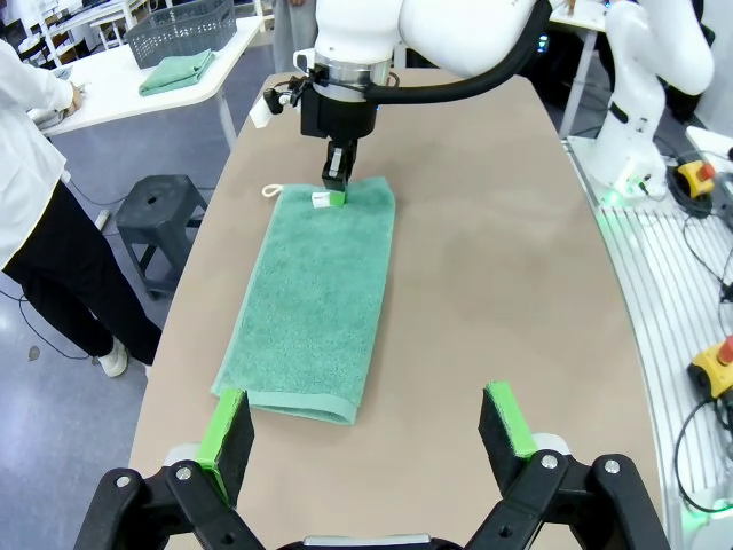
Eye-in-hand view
| depth of the surface at (73, 524) (cm) | 106.3 |
| the surface at (166, 204) z distance from camera (cm) | 132.6 |
| distance from camera to the surface at (33, 244) (cm) | 73.5 |
| lens-to-surface at (684, 89) distance (cm) | 51.1 |
| the surface at (598, 336) distance from viewpoint (cm) | 45.5 |
| depth gap the surface at (55, 16) vs the surface at (25, 313) (cm) | 83.3 |
| line length the surface at (33, 244) to the surface at (684, 89) (cm) | 135.7 |
